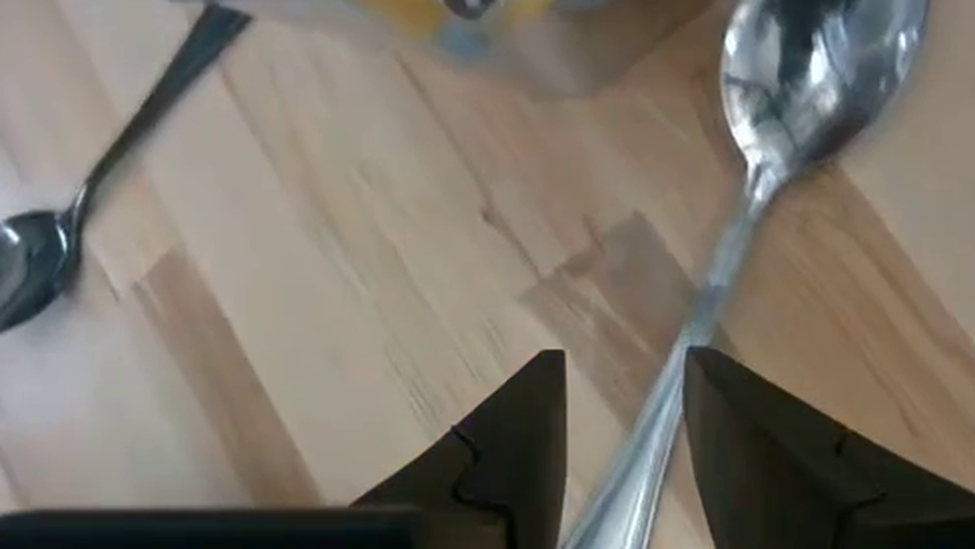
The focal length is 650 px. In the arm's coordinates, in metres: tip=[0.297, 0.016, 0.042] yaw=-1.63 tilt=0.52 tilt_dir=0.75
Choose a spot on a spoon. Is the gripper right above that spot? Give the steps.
Spoon: at (14, 270)
Spot straight below the gripper: (701, 345)
Error right in the image ≈ -0.226 m
Error up in the image ≈ 0.019 m
Image right, in the arm's axes = (cos(yaw), sin(yaw)) = (cos(-1.63), sin(-1.63)) = (-0.059, -0.998)
Image up, in the arm's axes = (-sin(yaw), cos(yaw)) = (0.998, -0.059)
Move = error right × image right + error up × image up = -0.226 × (-0.059, -0.998) + 0.019 × (0.998, -0.059) = (0.032, 0.224) m
New position = tip + move = (0.297, 0.016) + (0.032, 0.224) = (0.329, 0.240) m
Length of the move = √(0.032² + 0.224²) = 0.226 m
Lined up (within 0.02 m)? 0.226 ≥ 0.02, so no
